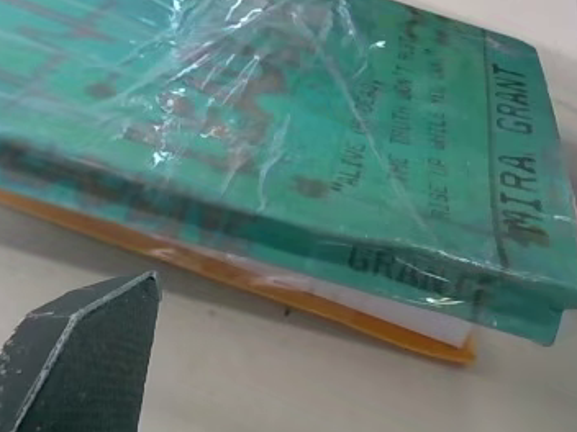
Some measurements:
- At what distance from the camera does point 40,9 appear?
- Depth: 0.234 meters.
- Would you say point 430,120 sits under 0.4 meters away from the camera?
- yes
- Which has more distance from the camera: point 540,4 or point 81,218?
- Point 540,4 is the farther one.
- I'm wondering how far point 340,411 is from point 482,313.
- Approximately 0.053 meters.
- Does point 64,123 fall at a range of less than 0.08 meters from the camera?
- no
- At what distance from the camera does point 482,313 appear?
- Estimated at 0.191 meters.
